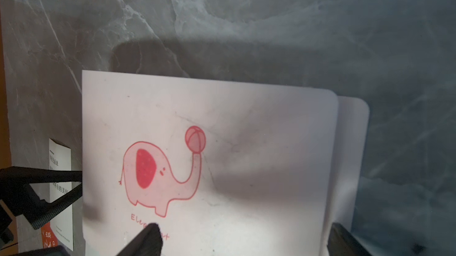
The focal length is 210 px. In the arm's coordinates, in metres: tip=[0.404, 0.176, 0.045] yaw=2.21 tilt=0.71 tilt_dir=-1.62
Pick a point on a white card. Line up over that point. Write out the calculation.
White card: pixel (242, 140)
Where the gripper would land: (256, 223)
Offset right in the picture ≈ -0.007 m
Offset up in the picture ≈ 0.039 m
Picture right, in the arm's axes = (cos(yaw), sin(yaw)) = (cos(2.21), sin(2.21)) = (-0.597, 0.803)
Picture up, in the arm's axes = (-sin(yaw), cos(yaw)) = (-0.803, -0.597)
Move = offset right · picture right + offset up · picture up = -0.007 · (-0.597, 0.803) + 0.039 · (-0.803, -0.597) = (-0.027, -0.029) m
Goal = tip + move = (0.404, 0.176) + (-0.027, -0.029) = (0.377, 0.147) m
Distance to move = √((-0.027)² + (-0.029)²) = 0.040 m
Lined up before the move (within 0.02 m)? 0.040 ≥ 0.02, so no
